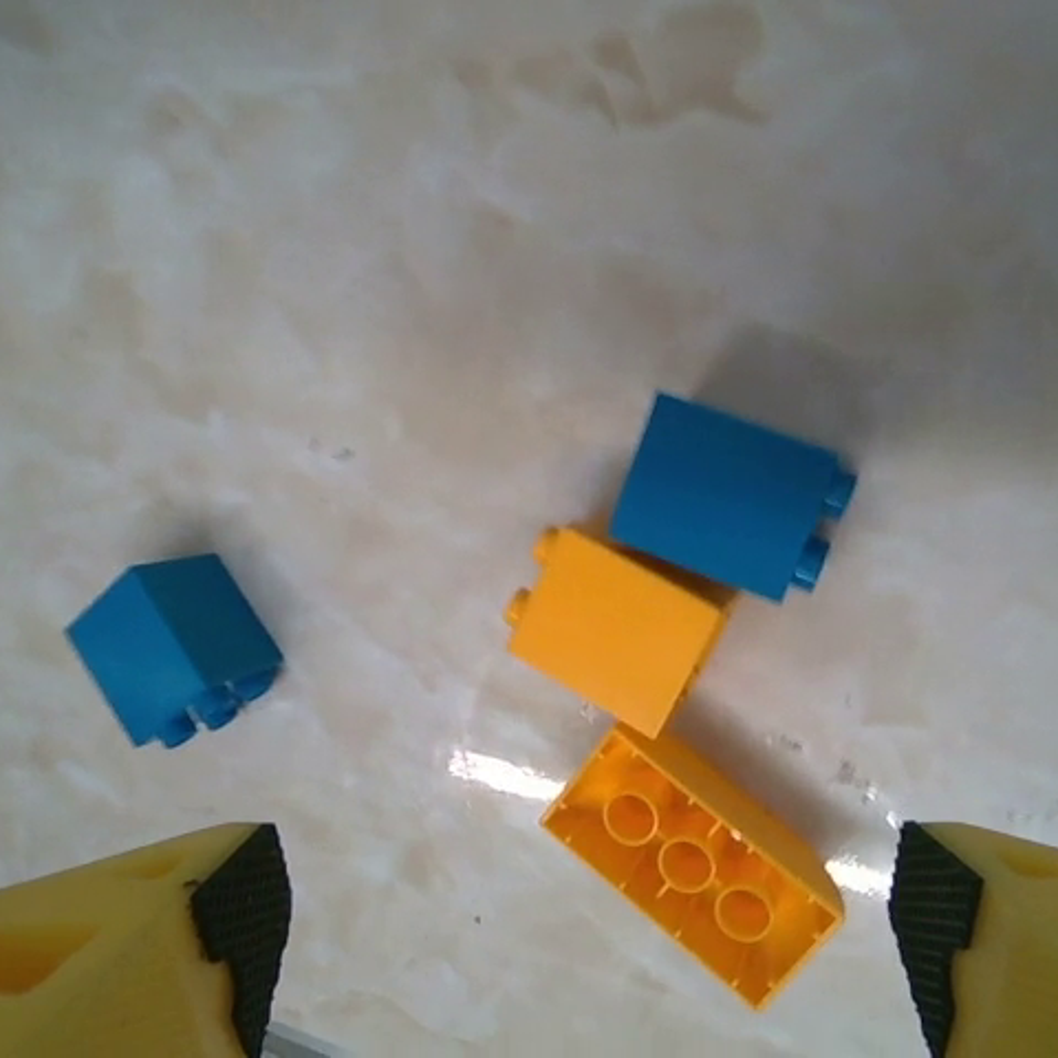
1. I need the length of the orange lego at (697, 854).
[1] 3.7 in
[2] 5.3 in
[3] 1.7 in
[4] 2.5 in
[4] 2.5 in
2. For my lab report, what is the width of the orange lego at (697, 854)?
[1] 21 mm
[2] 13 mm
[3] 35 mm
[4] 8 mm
[3] 35 mm
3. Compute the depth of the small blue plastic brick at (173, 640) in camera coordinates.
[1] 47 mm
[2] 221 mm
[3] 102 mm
[2] 221 mm
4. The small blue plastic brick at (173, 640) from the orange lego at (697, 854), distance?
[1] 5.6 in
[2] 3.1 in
[1] 5.6 in
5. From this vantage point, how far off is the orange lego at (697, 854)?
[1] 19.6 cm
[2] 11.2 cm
[1] 19.6 cm
